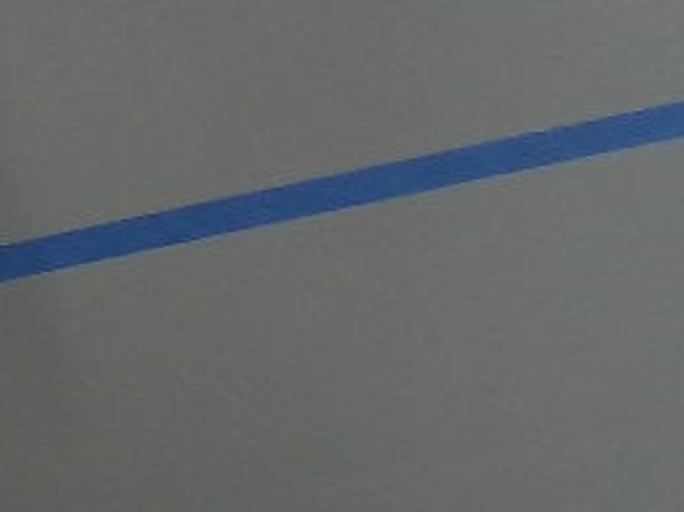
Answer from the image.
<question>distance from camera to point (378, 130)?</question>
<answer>Along the camera's viewing axis, point (378, 130) is 34.7 cm out.</answer>
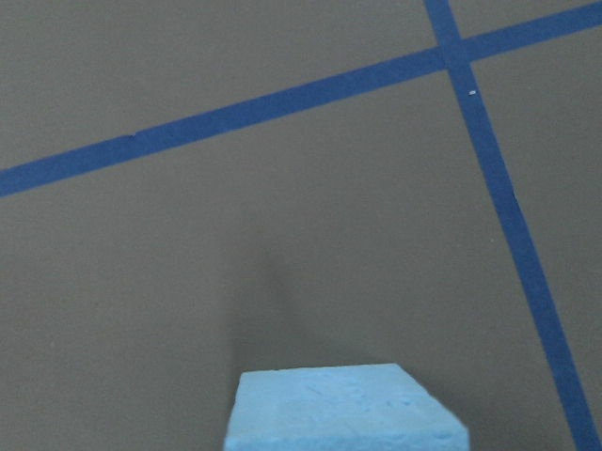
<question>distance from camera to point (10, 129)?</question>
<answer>Along the camera's viewing axis, point (10, 129) is 16.5 cm out.</answer>
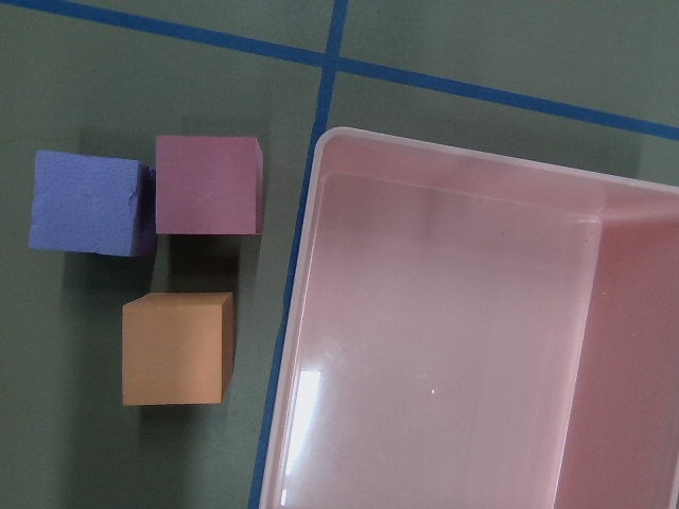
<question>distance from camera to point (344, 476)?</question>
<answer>Along the camera's viewing axis, point (344, 476) is 37.2 cm out.</answer>
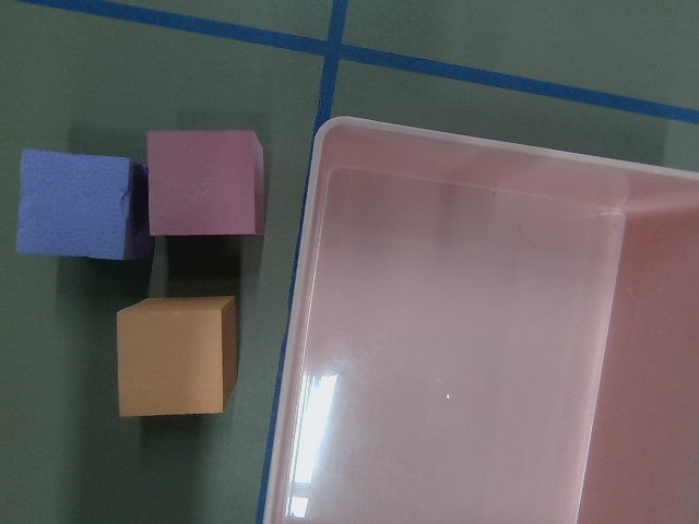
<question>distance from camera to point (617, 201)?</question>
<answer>Along the camera's viewing axis, point (617, 201) is 35.0 cm out.</answer>
